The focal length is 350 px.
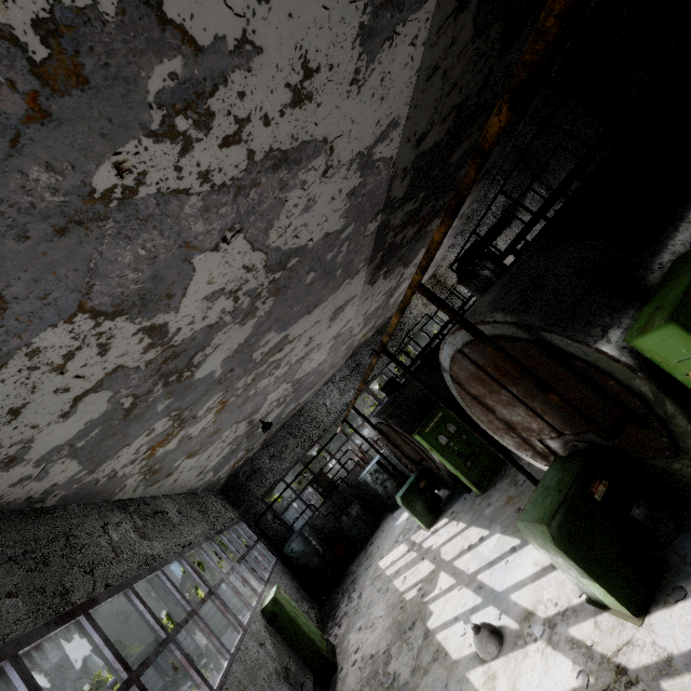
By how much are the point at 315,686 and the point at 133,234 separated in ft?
36.6

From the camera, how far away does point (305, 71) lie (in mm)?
3930

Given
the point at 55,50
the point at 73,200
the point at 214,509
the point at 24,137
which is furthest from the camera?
the point at 214,509

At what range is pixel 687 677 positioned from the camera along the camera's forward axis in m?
3.26

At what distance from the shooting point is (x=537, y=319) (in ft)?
13.6

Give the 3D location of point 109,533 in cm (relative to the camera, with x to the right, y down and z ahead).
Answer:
(-467, 373, 684)

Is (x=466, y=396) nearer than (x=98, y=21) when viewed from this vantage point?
No

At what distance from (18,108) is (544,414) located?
6.34 m

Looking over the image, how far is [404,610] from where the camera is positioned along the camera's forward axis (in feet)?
28.3

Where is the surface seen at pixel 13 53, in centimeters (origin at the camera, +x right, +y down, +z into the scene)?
(-206, -182, 215)

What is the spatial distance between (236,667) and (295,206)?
8681 millimetres

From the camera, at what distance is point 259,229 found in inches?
208

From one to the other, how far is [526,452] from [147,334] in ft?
21.6

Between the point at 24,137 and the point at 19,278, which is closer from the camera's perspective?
the point at 24,137

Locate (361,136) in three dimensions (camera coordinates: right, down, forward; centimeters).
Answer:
(26, -343, 567)

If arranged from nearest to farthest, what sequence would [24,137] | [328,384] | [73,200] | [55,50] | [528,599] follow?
[55,50] < [24,137] < [73,200] < [528,599] < [328,384]

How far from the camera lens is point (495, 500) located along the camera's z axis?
895 cm

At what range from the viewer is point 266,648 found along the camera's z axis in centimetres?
824

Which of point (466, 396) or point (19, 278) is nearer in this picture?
point (19, 278)

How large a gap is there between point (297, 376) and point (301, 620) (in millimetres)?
7674

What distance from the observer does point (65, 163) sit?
2756 mm

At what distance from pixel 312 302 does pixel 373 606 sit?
9215mm

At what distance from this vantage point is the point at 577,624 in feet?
15.0
